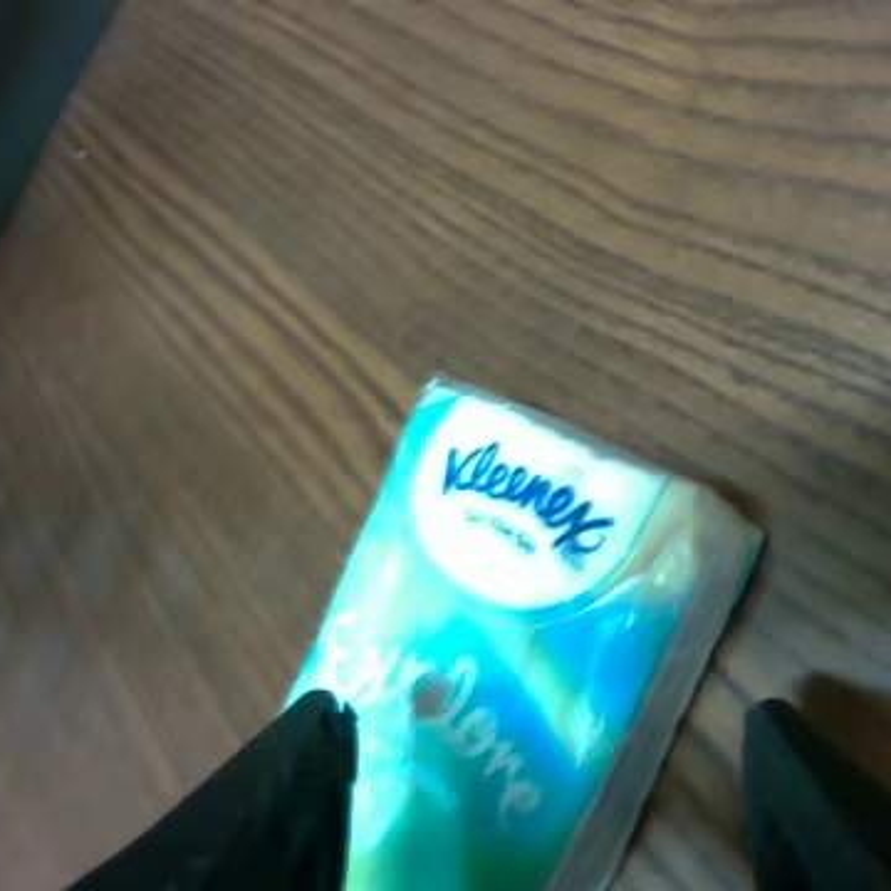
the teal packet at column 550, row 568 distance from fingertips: 2 centimeters.
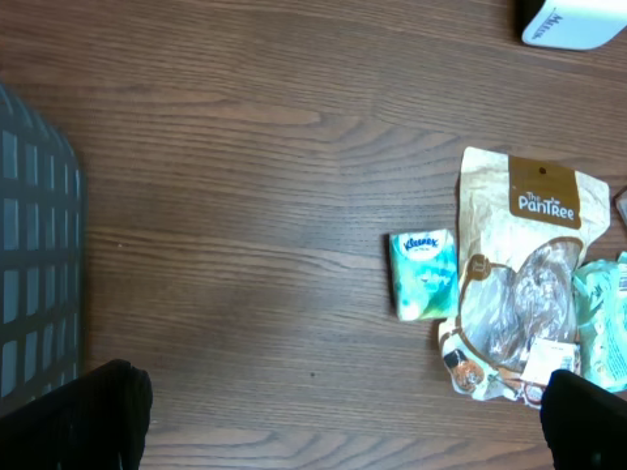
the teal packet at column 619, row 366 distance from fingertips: 40 centimeters.
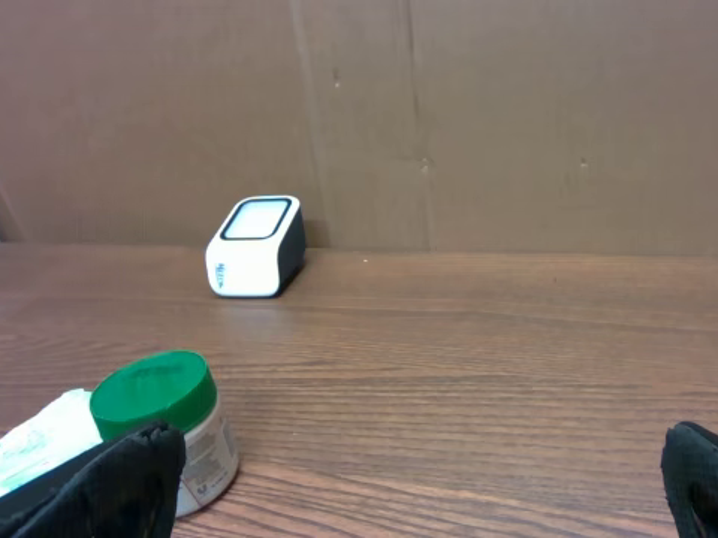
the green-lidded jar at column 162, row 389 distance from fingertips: 25 centimeters.
